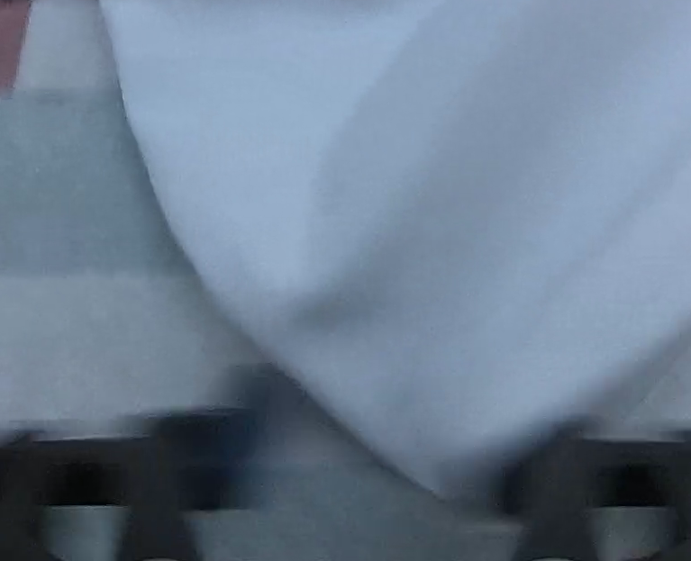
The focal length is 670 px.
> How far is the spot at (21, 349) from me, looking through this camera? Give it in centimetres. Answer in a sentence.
From the viewpoint of this photo, the spot at (21, 349) is 18 centimetres away.
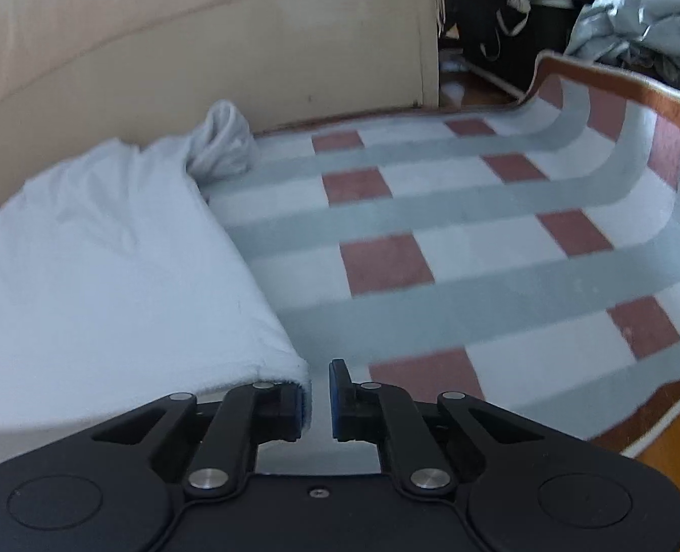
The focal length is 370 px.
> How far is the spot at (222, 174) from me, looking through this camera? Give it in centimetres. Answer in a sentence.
From the viewpoint of this photo, the spot at (222, 174) is 45 centimetres away.
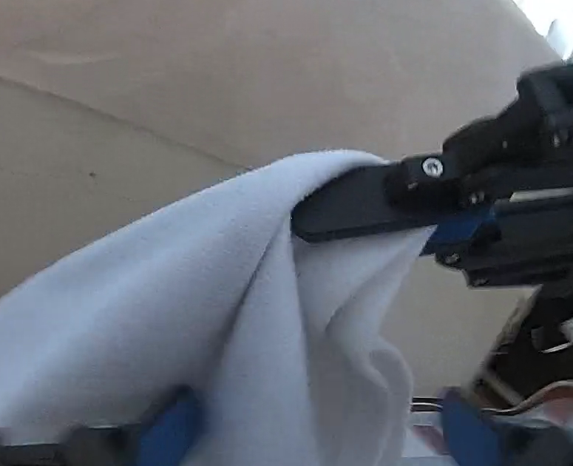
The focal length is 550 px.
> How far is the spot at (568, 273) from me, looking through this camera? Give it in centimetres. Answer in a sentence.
From the viewpoint of this photo, the spot at (568, 273) is 18 centimetres away.
